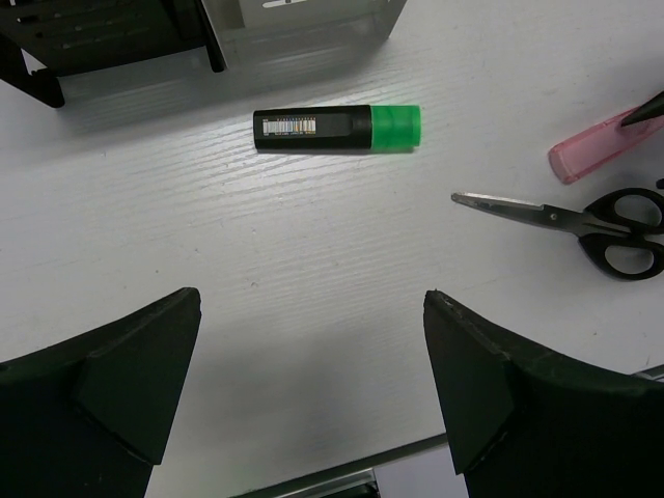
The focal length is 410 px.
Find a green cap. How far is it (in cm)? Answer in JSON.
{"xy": [397, 123], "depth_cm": 25.2}
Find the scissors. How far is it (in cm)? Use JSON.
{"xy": [600, 228], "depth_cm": 27.9}
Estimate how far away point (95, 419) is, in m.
0.084
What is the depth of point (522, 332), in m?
0.282
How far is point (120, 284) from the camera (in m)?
0.256
